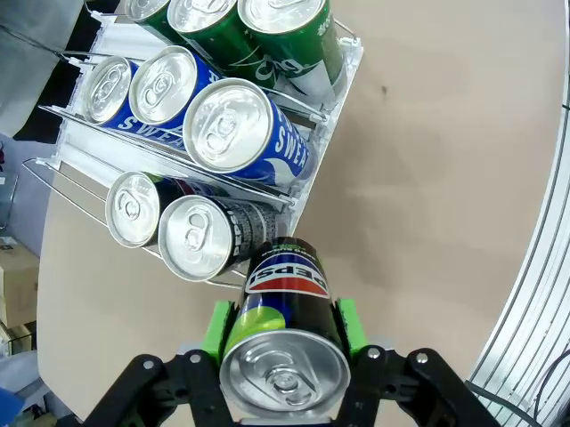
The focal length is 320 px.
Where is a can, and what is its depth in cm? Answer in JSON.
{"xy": [283, 369], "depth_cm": 10.7}
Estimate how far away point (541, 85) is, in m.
0.231
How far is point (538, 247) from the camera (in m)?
0.345
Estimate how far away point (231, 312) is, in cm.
13.8
